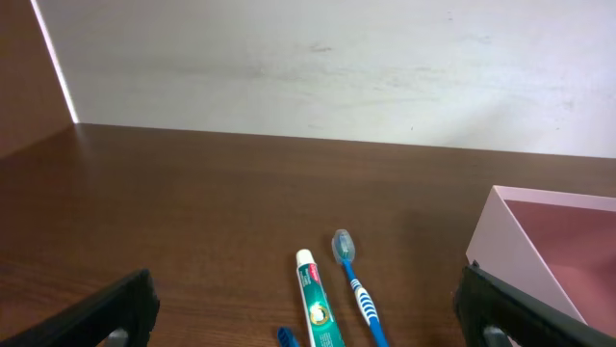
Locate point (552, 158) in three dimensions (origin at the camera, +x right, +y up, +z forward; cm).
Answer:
(46.3, 3.0, 58.6)

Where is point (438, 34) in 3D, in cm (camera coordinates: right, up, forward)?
(21.7, 23.4, 51.8)

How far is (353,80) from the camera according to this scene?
0.57m

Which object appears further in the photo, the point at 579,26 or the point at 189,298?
the point at 579,26

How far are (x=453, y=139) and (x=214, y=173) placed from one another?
1.483 feet

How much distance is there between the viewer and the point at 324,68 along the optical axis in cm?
56.4

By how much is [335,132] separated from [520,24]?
0.35 metres

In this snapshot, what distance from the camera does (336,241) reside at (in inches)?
13.41

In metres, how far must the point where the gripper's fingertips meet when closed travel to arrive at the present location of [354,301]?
0.22

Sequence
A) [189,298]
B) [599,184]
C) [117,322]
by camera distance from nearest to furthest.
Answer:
[117,322] < [189,298] < [599,184]

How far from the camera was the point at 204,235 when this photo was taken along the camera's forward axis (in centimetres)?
36.8

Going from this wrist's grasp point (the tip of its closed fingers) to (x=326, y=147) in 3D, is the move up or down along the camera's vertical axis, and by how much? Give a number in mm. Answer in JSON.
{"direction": "up", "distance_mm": 84}

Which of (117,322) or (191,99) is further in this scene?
(191,99)

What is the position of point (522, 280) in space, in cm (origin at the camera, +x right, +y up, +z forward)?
(17.3, -8.6, 25.1)

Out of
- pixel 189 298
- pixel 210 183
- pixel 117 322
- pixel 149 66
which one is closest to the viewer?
pixel 117 322

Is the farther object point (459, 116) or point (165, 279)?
point (459, 116)

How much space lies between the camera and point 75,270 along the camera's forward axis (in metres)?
0.31

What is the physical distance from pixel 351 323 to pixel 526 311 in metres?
0.23

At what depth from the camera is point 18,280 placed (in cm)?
30.1

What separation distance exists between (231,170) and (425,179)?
313 millimetres

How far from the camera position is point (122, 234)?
1.189 ft

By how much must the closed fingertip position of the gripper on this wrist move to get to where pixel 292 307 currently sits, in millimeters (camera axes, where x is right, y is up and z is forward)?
(-14, -88, 190)

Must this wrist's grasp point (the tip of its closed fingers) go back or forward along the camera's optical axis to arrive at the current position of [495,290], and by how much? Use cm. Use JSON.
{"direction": "back", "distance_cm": 1.8}

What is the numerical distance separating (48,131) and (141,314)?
2.305 feet

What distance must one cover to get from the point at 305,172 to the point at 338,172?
54mm

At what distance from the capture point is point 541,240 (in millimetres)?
327

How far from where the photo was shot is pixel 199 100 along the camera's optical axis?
0.61 metres
